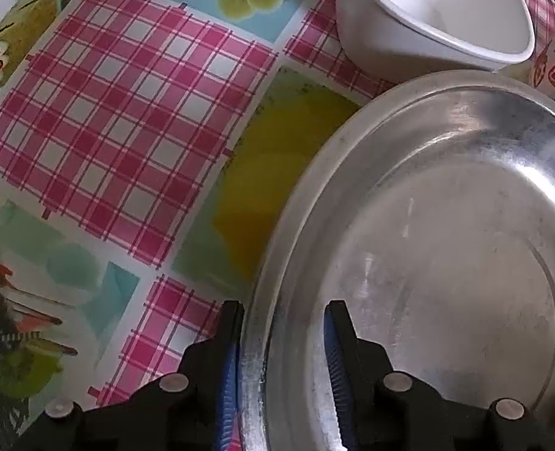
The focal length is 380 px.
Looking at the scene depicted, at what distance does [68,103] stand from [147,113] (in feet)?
0.143

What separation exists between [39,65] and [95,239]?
103 mm

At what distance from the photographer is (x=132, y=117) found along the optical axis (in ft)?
0.537

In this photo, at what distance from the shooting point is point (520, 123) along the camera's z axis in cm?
14.4

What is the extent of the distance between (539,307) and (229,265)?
0.156m

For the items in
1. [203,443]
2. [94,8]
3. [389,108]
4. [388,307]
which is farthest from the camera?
[94,8]

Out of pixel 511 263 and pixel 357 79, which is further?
pixel 357 79

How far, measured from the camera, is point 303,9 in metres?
0.190

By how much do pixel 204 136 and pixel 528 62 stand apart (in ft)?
0.804

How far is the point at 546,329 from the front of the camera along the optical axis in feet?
0.504

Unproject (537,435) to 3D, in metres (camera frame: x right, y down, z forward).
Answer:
(0.052, 0.043, 0.053)

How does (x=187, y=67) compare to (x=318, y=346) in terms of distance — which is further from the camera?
(x=187, y=67)

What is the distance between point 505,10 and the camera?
0.159 metres

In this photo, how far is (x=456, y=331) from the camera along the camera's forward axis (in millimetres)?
145

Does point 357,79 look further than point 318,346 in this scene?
Yes

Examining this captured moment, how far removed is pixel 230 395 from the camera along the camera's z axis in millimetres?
84

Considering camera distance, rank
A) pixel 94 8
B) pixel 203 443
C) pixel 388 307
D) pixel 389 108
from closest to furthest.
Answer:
pixel 203 443
pixel 389 108
pixel 388 307
pixel 94 8

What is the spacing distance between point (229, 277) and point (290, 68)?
0.356 feet

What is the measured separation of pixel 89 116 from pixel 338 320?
0.145 metres

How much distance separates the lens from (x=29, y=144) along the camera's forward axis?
0.500 ft

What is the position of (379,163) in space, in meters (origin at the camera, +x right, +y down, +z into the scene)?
(0.038, -0.023, 0.136)

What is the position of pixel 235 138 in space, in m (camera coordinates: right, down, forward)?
(-0.020, -0.041, 0.171)

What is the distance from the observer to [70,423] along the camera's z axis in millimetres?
61
